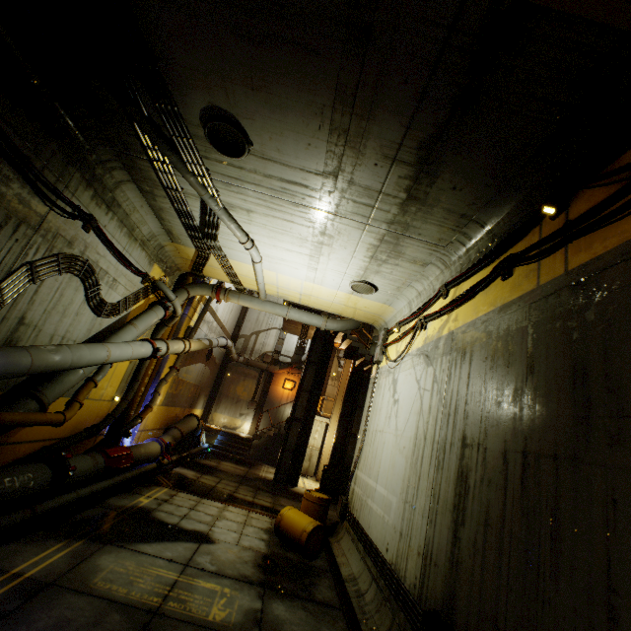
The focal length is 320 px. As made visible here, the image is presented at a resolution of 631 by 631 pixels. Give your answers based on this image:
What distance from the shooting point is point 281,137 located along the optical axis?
521cm

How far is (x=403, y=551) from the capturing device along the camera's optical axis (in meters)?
5.57

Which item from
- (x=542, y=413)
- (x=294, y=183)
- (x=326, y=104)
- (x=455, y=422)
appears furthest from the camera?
(x=294, y=183)

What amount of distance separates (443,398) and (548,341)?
8.06 feet

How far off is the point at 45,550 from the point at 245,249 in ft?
23.1

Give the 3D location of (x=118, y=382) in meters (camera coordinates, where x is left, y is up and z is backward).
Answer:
(6.38, -2.16, -10.23)

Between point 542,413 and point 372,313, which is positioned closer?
point 542,413

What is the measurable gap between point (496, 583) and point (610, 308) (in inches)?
122

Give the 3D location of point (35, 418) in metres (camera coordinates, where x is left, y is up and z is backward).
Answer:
(5.14, -1.89, -5.79)

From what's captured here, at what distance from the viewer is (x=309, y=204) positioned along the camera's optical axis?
6.62 metres

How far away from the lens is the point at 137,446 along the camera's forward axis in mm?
10617

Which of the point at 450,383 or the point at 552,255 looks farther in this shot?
the point at 450,383

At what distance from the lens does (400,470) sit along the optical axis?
6680 millimetres

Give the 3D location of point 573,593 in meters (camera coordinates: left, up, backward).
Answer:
(-2.13, -2.29, -2.60)

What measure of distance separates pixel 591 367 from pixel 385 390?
669 cm

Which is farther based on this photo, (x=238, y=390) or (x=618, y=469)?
(x=238, y=390)

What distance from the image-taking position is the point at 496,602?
10.9 ft

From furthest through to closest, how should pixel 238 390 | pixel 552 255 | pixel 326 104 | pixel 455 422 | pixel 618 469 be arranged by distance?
pixel 238 390, pixel 455 422, pixel 326 104, pixel 552 255, pixel 618 469

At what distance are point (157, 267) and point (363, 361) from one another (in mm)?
9922

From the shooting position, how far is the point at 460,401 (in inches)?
202

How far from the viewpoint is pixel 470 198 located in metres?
5.34

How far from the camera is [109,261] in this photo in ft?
26.8

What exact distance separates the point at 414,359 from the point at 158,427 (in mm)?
12607
